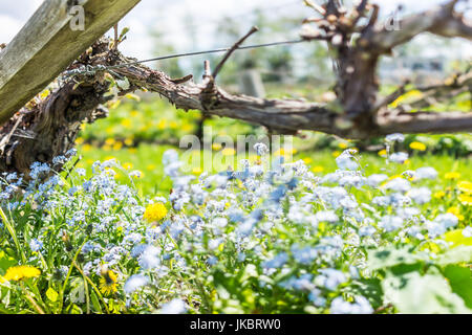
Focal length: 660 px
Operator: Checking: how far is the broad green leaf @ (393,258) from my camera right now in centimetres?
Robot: 78.9
